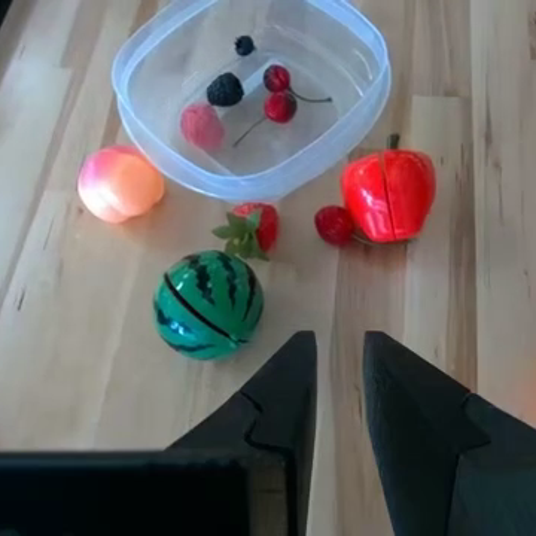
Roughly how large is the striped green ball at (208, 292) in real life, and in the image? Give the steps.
Physical span ≈ 5.9 cm
Edges: (208, 250), (208, 359)
Span in the image = 359 − 250 = 109 px
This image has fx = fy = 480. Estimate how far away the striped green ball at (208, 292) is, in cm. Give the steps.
Depth = focal length × physical span / span in the image = 480 × 5.9 / 109 = 26.0 cm
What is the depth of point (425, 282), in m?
0.30
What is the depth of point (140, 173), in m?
0.31
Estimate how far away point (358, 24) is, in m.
0.39
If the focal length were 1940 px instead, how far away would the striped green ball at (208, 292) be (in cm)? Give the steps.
Depth = focal length × physical span / span in the image = 1940 × 5.9 / 109 = 105.0 cm
